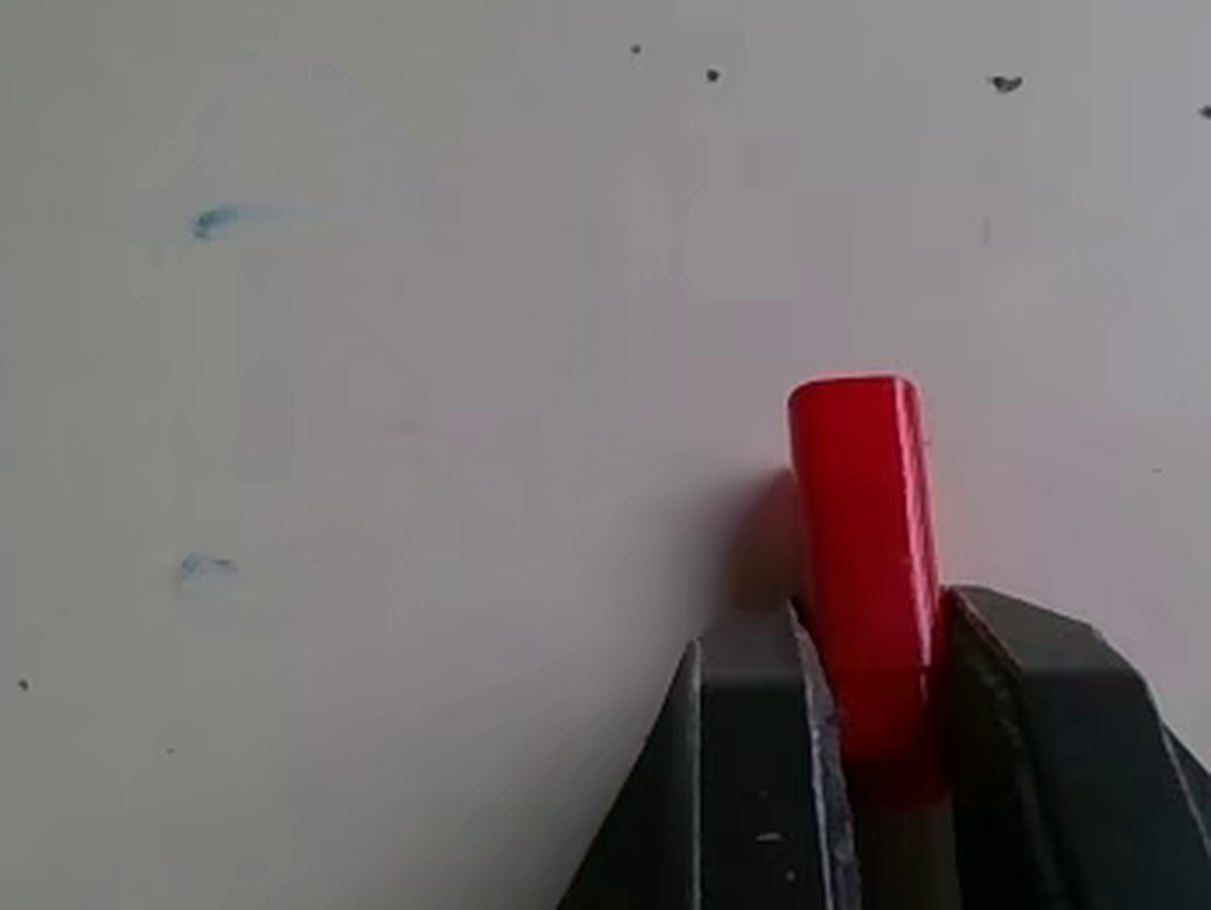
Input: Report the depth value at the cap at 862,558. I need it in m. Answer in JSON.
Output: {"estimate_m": 0.097}
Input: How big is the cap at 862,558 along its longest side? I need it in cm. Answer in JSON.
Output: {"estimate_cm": 3.1}
